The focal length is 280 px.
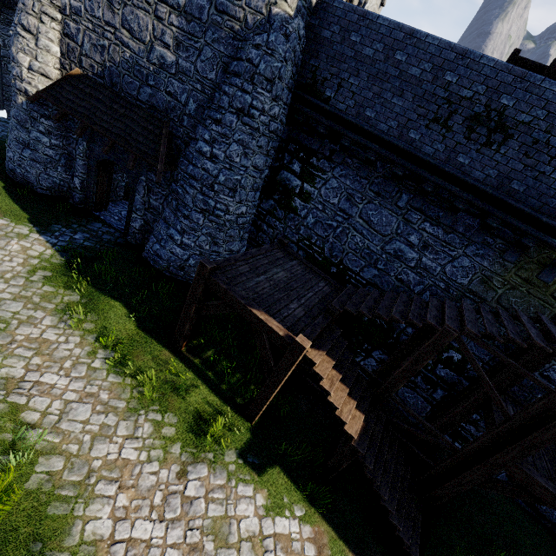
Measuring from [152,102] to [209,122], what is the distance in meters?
2.65

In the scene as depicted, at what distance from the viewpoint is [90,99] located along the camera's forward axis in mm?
10070

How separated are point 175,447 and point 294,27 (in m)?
11.5

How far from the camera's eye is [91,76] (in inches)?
405

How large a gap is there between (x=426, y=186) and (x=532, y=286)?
415cm

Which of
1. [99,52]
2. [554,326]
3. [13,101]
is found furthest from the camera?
[13,101]

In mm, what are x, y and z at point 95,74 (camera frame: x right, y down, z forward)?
(-6722, -7488, 10219)

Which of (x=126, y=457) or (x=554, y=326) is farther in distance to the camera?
(x=554, y=326)

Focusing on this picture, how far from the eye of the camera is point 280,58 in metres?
7.92

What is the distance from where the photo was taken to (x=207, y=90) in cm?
898

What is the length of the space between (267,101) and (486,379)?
30.8ft

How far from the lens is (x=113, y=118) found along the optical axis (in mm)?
9922

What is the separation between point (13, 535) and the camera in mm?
4262

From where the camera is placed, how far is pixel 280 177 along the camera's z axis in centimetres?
1104

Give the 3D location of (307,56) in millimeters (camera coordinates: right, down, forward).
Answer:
(963, -7102, 8930)

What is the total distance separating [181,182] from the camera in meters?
9.95

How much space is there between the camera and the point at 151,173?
1089 centimetres

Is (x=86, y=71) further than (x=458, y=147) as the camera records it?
Yes

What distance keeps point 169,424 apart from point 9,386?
347 cm

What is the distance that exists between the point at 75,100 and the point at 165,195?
14.5ft

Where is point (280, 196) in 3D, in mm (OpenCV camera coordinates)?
(88, -3289, 11258)

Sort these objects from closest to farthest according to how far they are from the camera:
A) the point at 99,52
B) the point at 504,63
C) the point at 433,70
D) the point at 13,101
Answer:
the point at 504,63
the point at 433,70
the point at 99,52
the point at 13,101

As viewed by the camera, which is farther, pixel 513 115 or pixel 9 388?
pixel 513 115
